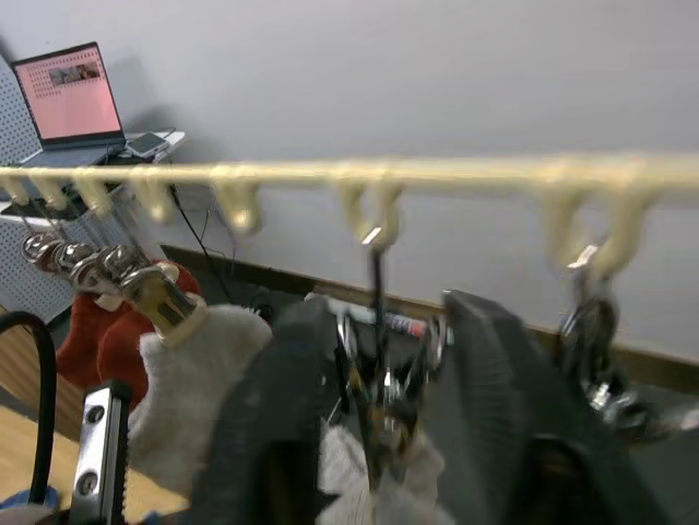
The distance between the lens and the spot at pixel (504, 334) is 7.8 centimetres.
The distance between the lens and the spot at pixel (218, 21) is 85.9 centimetres.
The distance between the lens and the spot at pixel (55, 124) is 106.9 centimetres.
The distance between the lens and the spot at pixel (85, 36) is 105.2 centimetres.
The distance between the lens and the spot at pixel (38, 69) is 102.0 centimetres.
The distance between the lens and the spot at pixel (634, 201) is 8.8 centimetres.
